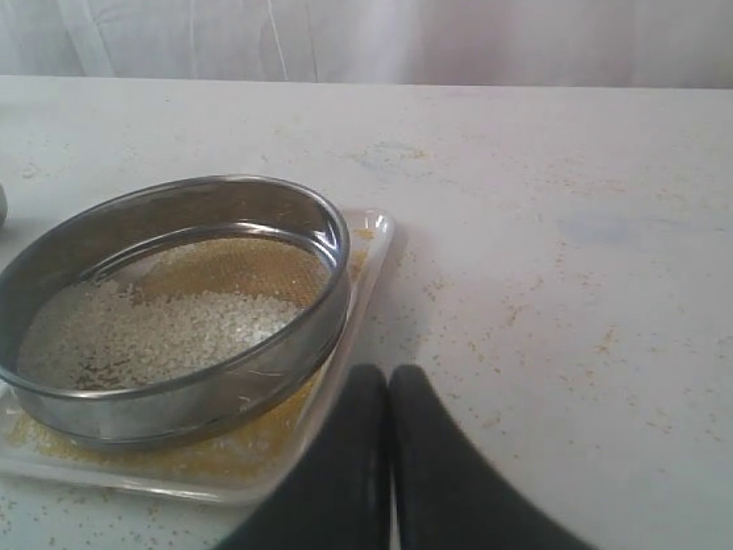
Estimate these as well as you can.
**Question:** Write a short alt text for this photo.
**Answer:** A round metal sieve holding pale grains rests on a shallow tray on a white table scattered with fine crumbs.

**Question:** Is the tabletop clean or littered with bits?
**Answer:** Littered with fine bits

**Question:** Now find how far the sieve at <164, 302> is from the surface at <562, 289>.
**Answer:** 9.8 inches

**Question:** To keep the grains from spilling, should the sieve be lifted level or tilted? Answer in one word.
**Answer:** Level

